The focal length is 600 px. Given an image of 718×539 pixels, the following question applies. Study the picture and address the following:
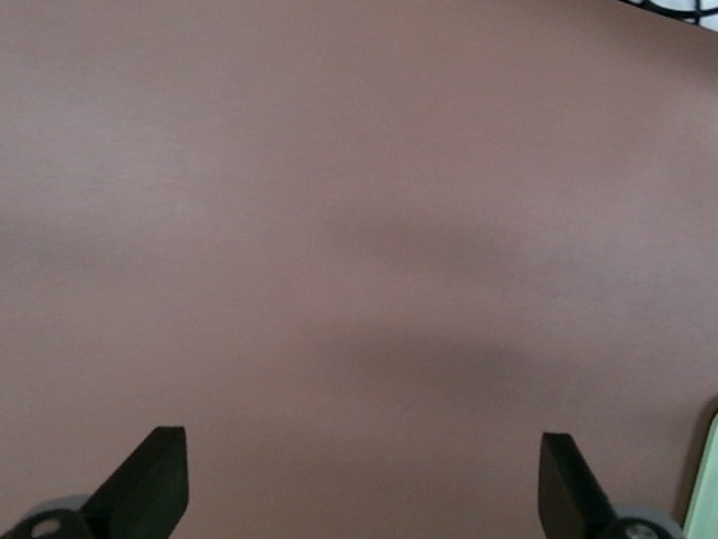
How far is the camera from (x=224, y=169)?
0.40m

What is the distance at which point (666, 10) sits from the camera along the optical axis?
43.9 centimetres

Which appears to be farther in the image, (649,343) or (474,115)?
(649,343)

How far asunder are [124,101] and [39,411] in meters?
0.21

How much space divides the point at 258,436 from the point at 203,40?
0.27 metres

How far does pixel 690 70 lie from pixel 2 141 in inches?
18.99

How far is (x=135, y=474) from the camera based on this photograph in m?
0.13

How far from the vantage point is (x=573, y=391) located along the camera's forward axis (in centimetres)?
44.5

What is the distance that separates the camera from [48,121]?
39.0 centimetres

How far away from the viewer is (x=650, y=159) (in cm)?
43.1

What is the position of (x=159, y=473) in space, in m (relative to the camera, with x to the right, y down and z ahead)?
(-0.045, 0.046, 0.141)

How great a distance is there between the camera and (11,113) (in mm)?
387

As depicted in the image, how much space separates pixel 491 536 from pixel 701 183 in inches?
12.31

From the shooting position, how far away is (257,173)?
406 mm

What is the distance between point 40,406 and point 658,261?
1.467 ft

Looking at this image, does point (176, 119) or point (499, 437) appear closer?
point (176, 119)

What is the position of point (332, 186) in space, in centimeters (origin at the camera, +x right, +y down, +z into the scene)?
(-1.7, -5.7, 41.1)

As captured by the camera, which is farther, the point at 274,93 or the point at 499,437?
the point at 499,437

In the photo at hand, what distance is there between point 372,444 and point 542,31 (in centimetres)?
32.0

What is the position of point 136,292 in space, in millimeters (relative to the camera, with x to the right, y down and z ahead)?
(-146, 15, 407)

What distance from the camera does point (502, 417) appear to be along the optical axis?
0.44 m
